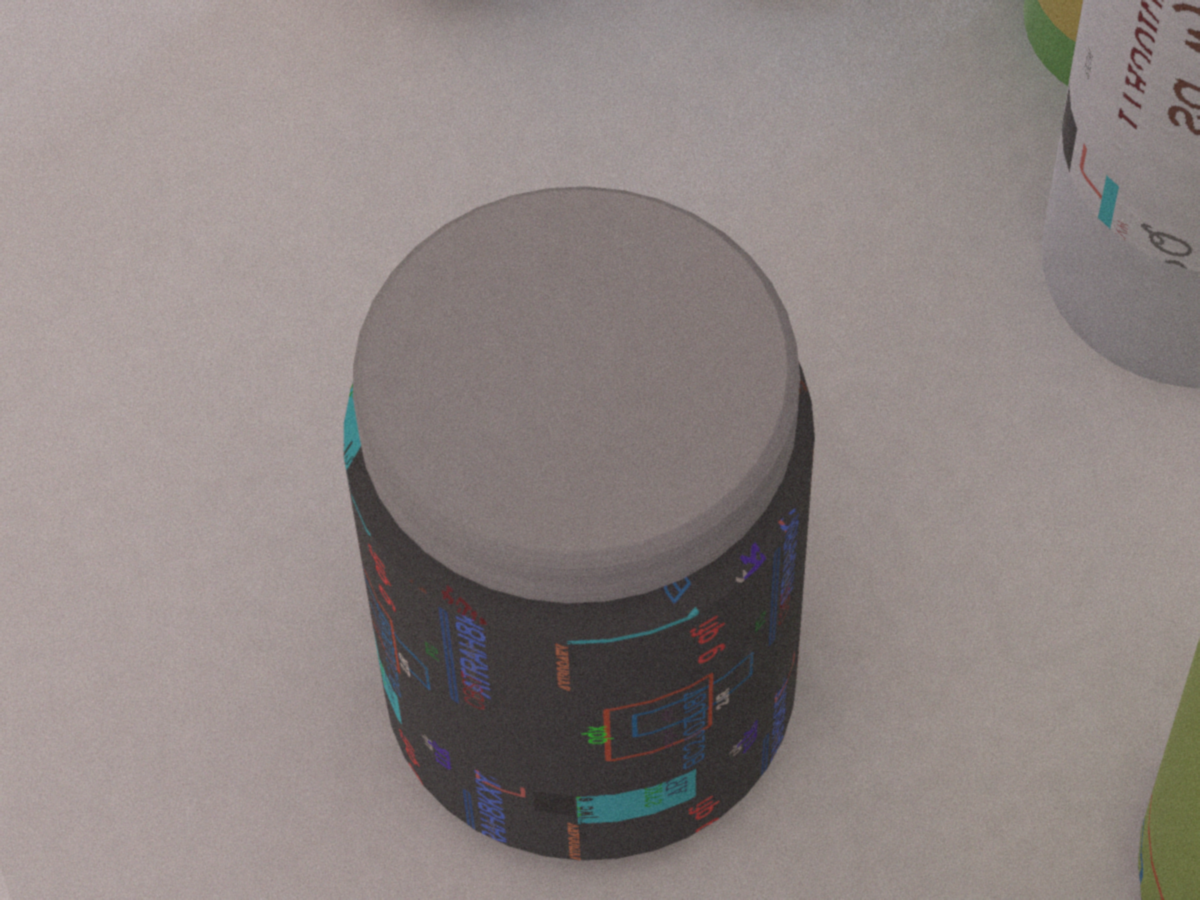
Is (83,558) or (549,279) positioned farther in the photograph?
(83,558)

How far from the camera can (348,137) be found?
2.196 feet

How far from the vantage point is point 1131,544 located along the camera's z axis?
62.0 cm

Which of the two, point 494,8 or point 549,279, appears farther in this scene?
point 494,8

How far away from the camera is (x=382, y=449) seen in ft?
1.65

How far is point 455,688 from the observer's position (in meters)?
0.54

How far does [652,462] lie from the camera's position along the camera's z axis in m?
0.50

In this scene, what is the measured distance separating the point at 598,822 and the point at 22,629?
120 mm

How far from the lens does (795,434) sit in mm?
523

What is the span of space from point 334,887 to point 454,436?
0.12 metres

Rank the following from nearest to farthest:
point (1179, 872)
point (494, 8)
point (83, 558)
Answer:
point (1179, 872) → point (83, 558) → point (494, 8)

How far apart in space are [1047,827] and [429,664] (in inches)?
4.92

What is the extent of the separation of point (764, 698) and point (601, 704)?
0.04m

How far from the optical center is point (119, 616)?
2.021 feet

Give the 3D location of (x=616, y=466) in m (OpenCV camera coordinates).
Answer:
(0.002, 0.002, 0.501)

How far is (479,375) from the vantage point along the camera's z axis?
509 mm

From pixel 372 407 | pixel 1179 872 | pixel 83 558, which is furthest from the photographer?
pixel 83 558

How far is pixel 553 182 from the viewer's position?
663mm

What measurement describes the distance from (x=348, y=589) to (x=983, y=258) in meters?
0.14

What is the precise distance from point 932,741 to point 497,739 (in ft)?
0.31

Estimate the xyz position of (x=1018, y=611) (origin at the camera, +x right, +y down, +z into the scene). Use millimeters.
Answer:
(78, 30, 613)

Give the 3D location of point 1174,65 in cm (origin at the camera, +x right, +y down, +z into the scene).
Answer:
(9.7, -6.5, 55.7)

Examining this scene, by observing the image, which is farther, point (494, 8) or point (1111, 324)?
point (494, 8)
